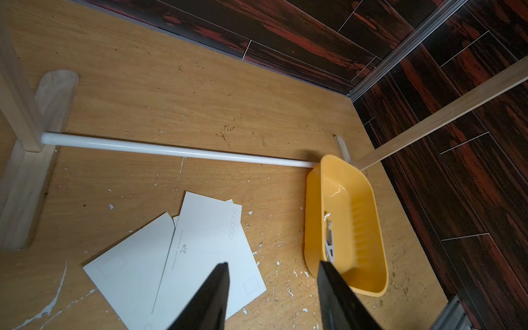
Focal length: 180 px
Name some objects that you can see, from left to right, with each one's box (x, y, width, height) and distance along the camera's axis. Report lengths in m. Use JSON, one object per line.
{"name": "white envelope", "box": [84, 192, 182, 138], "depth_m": 0.220}
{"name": "yellow plastic bin", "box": [304, 155, 84, 142], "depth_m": 0.462}

